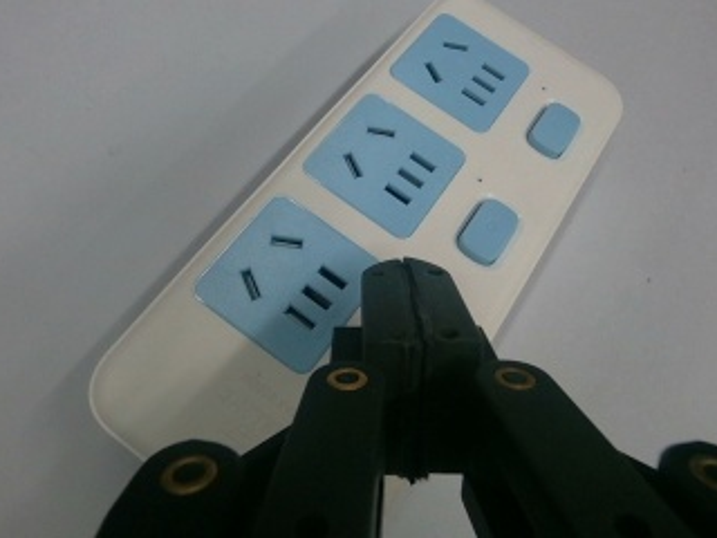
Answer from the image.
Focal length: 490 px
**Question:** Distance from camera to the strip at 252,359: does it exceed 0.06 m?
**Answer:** yes

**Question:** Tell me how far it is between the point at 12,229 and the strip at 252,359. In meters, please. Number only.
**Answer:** 0.090

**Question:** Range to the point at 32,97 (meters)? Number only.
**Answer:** 0.156

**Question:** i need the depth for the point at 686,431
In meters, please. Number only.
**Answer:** 0.151

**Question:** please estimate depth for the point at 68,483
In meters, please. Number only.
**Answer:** 0.122

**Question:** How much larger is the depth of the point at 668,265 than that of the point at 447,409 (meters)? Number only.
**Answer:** 0.093

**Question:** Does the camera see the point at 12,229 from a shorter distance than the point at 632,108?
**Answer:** yes

